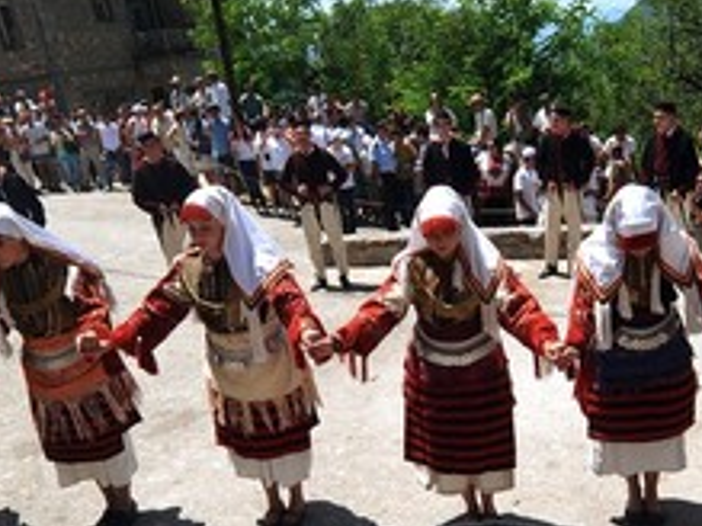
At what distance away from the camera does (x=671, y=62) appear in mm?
35682

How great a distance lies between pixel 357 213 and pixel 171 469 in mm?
9062

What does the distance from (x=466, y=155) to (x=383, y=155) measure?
12.4 feet

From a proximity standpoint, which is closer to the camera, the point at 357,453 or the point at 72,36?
the point at 357,453

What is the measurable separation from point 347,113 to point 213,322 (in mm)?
12186

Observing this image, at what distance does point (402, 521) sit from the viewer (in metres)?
5.03

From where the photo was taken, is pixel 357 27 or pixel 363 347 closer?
pixel 363 347

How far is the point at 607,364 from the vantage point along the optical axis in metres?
4.26

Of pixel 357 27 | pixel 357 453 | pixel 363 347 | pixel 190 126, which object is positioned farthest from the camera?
pixel 357 27

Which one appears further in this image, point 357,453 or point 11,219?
point 357,453

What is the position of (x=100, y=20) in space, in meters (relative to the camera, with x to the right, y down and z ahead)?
(-9.93, -9.76, 39.29)

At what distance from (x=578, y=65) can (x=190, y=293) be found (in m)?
29.0

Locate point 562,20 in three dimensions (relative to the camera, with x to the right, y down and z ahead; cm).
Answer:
(735, -815, 2983)

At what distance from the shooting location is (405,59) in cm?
4347

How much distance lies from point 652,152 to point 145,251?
25.2 feet

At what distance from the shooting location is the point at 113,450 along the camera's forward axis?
5227mm

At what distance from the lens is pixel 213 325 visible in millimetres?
4788

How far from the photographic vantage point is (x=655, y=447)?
4.31m

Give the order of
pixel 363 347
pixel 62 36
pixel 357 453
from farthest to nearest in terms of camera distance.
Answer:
pixel 62 36, pixel 357 453, pixel 363 347

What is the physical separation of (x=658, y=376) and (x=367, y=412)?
9.43ft

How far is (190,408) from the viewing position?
23.4ft

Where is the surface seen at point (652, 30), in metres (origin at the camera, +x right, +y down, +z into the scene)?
(13.06, -9.90, 36.95)

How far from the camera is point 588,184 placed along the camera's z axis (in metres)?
9.54
